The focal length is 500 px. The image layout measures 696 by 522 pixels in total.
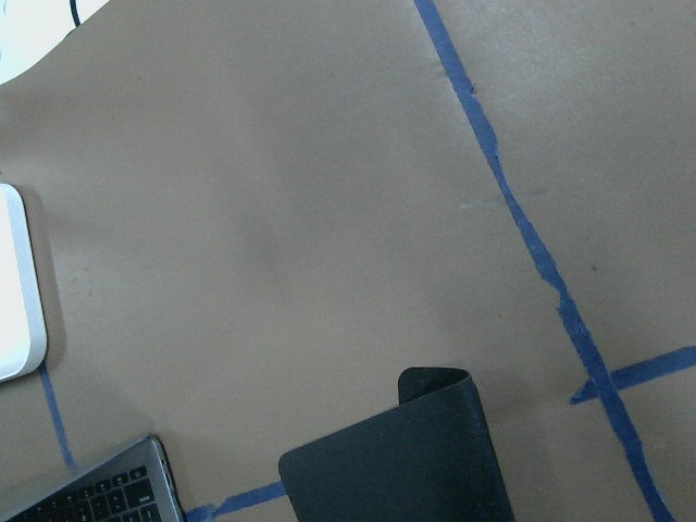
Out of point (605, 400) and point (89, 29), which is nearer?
point (605, 400)

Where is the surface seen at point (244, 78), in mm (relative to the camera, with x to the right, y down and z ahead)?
(-75, -128, 357)

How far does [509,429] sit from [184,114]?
309 mm

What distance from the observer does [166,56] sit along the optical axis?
1.260 ft

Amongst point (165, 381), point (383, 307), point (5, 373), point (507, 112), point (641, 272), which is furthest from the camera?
point (5, 373)

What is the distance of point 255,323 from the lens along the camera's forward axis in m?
0.35

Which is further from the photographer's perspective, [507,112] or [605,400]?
[507,112]

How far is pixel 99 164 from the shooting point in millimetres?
406

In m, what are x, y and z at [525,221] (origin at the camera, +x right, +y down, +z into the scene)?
(0.099, -0.021, 0.281)

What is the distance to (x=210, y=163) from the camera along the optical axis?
1.199 feet

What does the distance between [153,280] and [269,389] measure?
126 mm

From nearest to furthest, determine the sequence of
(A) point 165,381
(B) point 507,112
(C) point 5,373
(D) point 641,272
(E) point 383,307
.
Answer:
(D) point 641,272 < (B) point 507,112 < (E) point 383,307 < (A) point 165,381 < (C) point 5,373

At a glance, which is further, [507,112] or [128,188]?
[128,188]

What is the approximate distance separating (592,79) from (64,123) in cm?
40.2

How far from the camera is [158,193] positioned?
38.3 cm

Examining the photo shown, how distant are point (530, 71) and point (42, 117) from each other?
39.7cm

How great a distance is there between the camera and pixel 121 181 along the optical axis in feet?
1.30

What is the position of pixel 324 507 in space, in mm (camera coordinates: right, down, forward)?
(-16, 157, 318)

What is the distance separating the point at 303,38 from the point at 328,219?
4.90 inches

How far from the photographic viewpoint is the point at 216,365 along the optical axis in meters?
0.36

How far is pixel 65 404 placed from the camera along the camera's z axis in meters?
0.41

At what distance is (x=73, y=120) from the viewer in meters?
0.42

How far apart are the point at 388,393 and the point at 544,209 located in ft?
0.46
